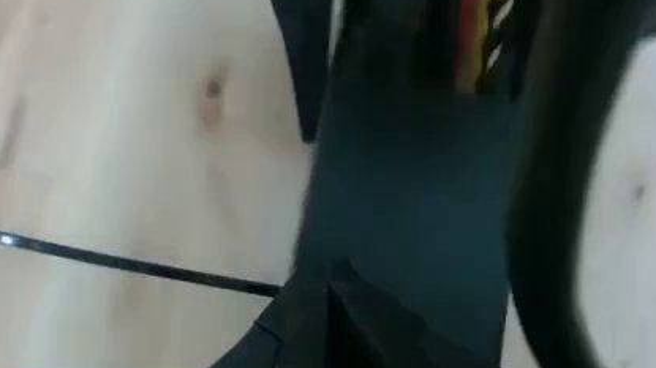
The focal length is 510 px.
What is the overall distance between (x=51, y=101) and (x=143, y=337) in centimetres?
9.3

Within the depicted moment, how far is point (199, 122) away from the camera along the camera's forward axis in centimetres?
18.3

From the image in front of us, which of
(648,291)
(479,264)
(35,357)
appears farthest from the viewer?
(648,291)

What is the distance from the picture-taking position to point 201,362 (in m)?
0.165

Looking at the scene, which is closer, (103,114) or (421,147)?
(421,147)

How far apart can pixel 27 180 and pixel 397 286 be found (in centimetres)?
14.0

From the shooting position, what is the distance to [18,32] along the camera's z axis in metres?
0.185

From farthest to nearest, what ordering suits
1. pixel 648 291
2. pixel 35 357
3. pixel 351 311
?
pixel 648 291 > pixel 35 357 > pixel 351 311

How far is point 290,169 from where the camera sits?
182 mm

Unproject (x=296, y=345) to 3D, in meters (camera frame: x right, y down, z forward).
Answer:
(-0.004, 0.021, 0.067)

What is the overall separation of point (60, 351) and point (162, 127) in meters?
0.085

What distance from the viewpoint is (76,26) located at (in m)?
0.188

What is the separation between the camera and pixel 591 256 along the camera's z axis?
0.184 meters

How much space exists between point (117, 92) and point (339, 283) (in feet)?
0.433

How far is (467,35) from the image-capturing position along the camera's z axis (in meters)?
0.126

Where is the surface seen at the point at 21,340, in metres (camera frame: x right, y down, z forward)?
(-0.104, 0.053, 0.161)

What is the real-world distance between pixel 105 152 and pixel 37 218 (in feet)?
0.110

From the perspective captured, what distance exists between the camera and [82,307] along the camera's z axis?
165 mm

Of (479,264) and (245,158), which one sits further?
(245,158)

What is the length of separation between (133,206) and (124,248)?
1.5 cm

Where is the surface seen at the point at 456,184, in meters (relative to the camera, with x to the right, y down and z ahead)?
(0.028, 0.000, 0.119)

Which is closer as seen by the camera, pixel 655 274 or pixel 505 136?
pixel 505 136

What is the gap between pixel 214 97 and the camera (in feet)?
0.608
